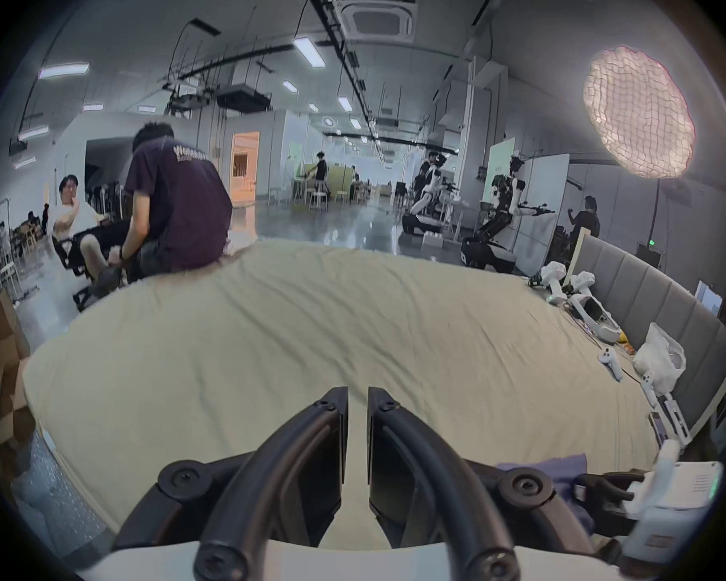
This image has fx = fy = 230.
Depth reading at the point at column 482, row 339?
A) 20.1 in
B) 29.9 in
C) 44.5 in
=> A
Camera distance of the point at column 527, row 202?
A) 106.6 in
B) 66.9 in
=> A
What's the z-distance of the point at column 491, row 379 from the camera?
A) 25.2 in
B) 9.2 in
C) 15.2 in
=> C
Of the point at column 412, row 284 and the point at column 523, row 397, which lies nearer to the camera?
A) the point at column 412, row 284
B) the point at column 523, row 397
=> B
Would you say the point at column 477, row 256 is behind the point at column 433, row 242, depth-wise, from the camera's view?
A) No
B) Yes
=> A
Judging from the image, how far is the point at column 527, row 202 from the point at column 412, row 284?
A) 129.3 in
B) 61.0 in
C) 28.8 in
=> A
